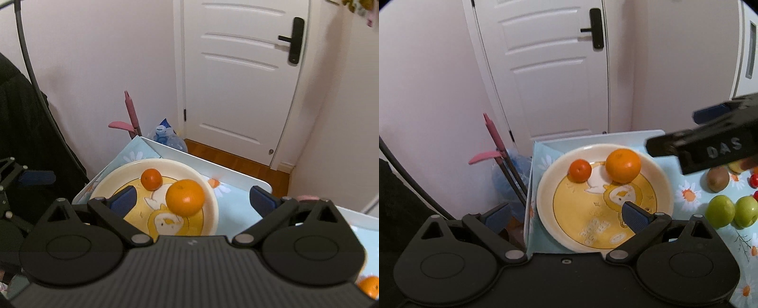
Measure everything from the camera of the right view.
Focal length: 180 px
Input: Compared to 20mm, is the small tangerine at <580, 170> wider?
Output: Yes
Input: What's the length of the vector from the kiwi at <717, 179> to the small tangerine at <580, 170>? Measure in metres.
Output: 0.246m
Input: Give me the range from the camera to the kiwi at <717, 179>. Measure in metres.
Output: 0.219m
